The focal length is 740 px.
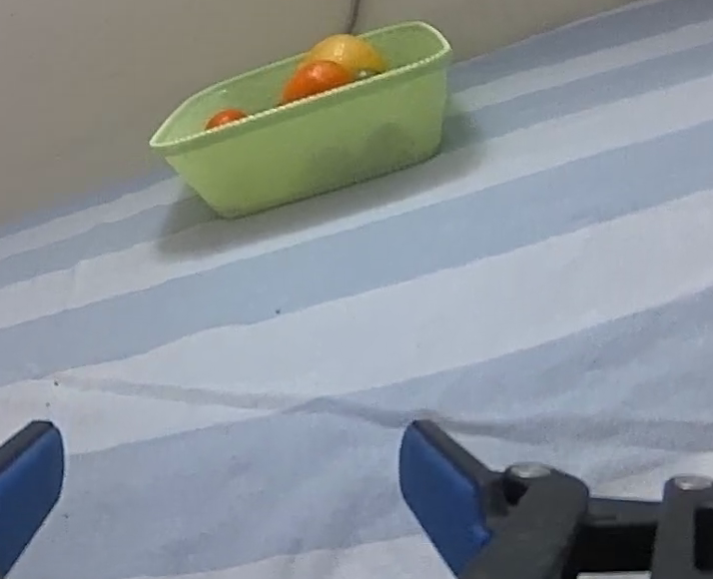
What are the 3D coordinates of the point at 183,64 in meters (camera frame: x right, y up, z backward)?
(-0.137, 0.182, -0.568)

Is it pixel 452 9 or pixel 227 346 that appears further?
pixel 452 9

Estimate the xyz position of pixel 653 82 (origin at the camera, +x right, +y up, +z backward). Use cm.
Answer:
(19.1, 12.7, -43.1)

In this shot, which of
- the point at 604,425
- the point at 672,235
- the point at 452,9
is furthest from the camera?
the point at 452,9

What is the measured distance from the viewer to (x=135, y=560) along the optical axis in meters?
0.224

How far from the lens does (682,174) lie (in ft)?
1.088

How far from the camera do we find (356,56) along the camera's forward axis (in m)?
0.427

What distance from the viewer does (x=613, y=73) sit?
1.509 ft

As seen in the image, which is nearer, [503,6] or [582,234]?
[582,234]

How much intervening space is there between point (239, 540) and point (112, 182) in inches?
17.56

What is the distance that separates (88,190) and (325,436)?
0.436 m

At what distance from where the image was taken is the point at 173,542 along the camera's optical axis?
22.8 centimetres

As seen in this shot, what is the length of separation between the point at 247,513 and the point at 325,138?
0.216 metres

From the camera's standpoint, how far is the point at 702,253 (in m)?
0.275

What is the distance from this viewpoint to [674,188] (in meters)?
0.324

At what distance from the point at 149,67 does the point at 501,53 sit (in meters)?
0.284

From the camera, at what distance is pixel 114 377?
1.077ft

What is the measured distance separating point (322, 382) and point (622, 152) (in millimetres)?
206

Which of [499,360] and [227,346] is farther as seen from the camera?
[227,346]

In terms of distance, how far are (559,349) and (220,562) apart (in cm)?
13.5

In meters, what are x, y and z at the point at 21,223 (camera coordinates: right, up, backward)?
(-0.281, 0.056, -0.580)

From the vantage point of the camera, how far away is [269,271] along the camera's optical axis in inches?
14.58

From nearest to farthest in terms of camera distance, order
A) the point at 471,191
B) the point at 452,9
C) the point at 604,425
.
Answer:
the point at 604,425
the point at 471,191
the point at 452,9
